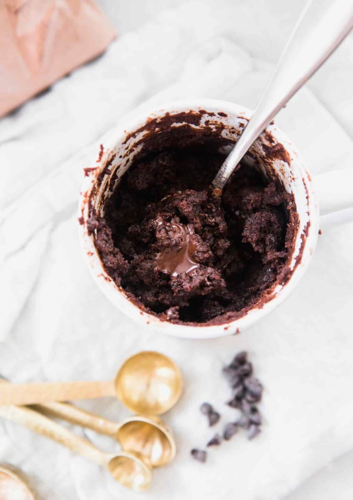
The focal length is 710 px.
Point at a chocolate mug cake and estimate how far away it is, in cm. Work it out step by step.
Pixel: (194, 229)
Endpoints: (107, 166), (271, 289)
Apparent span = √((271 − 107)² + (289 − 166)²) = 205 px
Real span ≈ 7.8 cm
Distance = focal length × real span / apparent span = 710 × 7.8 / 205 = 27.0 cm
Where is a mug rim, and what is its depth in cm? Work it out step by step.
Pixel: (120, 294)
Endpoints: (128, 114), (247, 326)
Apparent span = √((247 − 128)² + (326 − 114)²) = 243 px
Real span ≈ 8.5 cm
Distance = focal length × real span / apparent span = 710 × 8.5 / 243 = 24.8 cm
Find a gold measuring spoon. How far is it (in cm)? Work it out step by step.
Pixel: (123, 431)
Endpoints: (34, 405), (174, 447)
Apparent span = √((174 − 34)² + (447 − 405)²) = 146 px
Real span ≈ 6.1 cm
Distance = focal length × real span / apparent span = 710 × 6.1 / 146 = 29.7 cm
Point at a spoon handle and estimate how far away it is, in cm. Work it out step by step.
Pixel: (79, 417)
Endpoints: (35, 405), (117, 429)
Apparent span = √((117 − 35)² + (429 − 405)²) = 85 px
Real span ≈ 3.6 cm
Distance = focal length × real span / apparent span = 710 × 3.6 / 85 = 30.1 cm
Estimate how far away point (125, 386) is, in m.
0.291
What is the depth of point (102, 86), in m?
0.317
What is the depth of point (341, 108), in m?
0.321
